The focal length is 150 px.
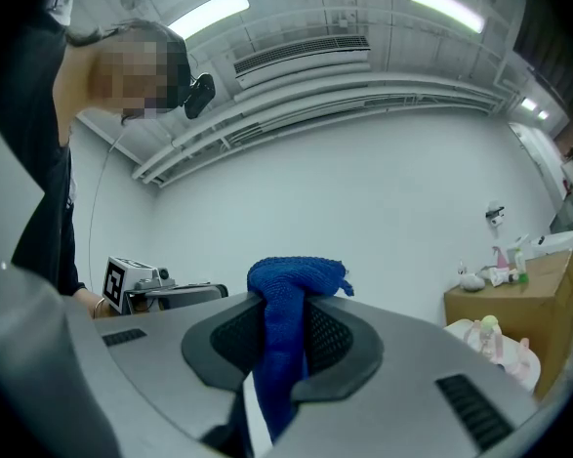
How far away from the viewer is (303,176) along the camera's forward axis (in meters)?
1.315

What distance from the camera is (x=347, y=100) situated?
1.193m

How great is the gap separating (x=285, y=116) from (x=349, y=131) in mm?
721

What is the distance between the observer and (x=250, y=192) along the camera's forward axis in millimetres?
1419

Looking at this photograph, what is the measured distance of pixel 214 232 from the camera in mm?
1399

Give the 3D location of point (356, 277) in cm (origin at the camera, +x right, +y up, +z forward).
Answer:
(49.4, -34.9, 96.2)

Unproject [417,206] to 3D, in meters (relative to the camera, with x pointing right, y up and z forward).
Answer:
(1.073, 0.171, 0.965)

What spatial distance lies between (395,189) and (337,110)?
110.3 centimetres

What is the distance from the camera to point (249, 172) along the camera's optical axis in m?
1.502

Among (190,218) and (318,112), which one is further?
(190,218)

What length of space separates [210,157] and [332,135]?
1588 millimetres

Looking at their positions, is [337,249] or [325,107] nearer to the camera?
[337,249]

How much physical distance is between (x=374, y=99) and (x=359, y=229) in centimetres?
152.7

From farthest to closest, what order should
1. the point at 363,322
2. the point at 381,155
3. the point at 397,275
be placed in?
the point at 381,155
the point at 397,275
the point at 363,322

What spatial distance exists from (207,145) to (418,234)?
259.7 centimetres

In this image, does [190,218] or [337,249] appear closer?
[337,249]

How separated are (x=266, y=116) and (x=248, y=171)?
0.601 metres

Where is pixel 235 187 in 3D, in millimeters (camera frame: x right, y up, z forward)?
(-544, 446, 1492)

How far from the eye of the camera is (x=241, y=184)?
1.482 m

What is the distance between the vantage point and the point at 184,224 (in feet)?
5.107

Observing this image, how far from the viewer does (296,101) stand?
114.2cm

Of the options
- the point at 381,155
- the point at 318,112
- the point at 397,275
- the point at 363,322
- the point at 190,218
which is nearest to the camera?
the point at 363,322

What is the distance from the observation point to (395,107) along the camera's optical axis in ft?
3.716
